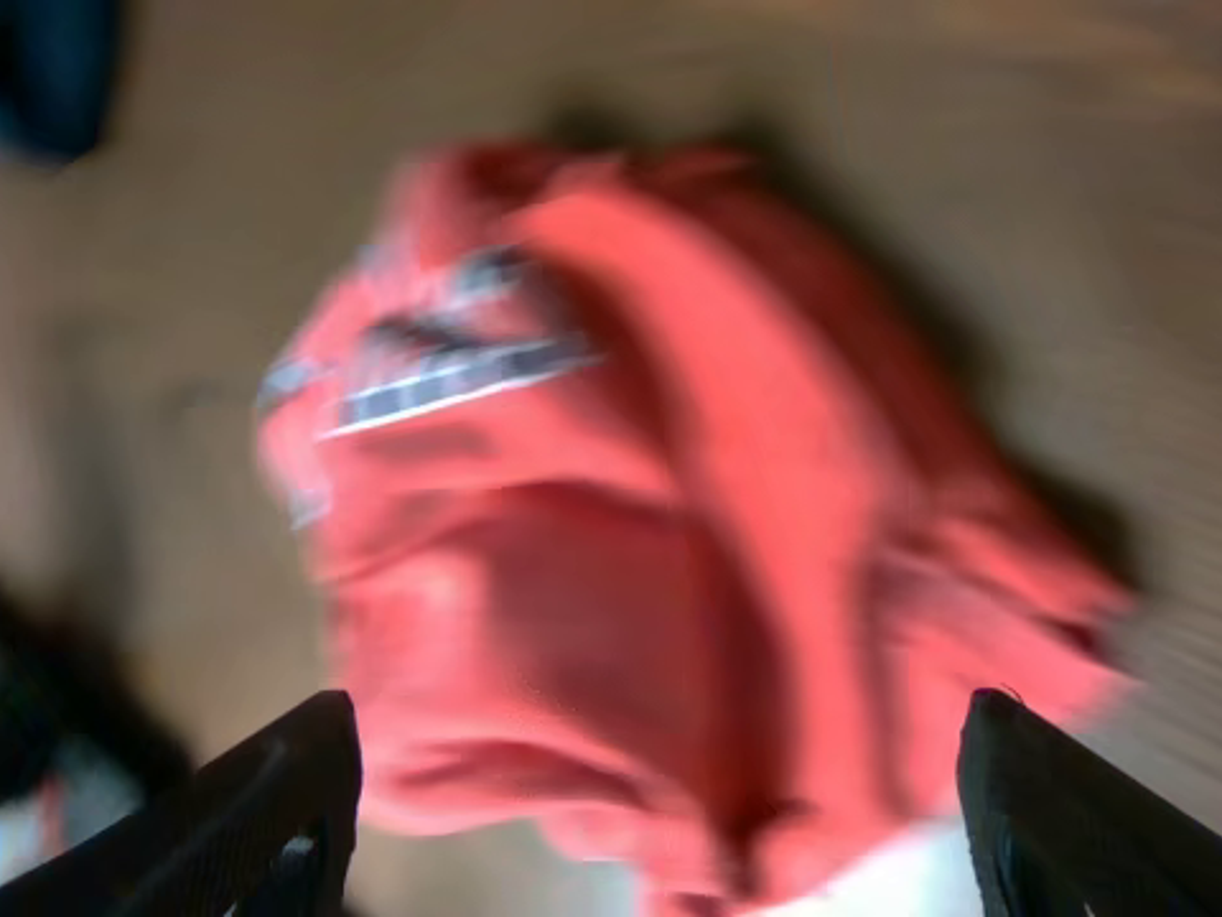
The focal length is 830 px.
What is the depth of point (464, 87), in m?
0.283
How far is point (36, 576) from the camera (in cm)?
45.6
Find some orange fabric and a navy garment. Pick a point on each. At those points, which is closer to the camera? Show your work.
Orange fabric: at (691, 561), depth ≈ 19.5 cm
Navy garment: at (6, 62), depth ≈ 33.9 cm
Comparison: 19.5 < 33.9
Closer: orange fabric
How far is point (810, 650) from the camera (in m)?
0.193
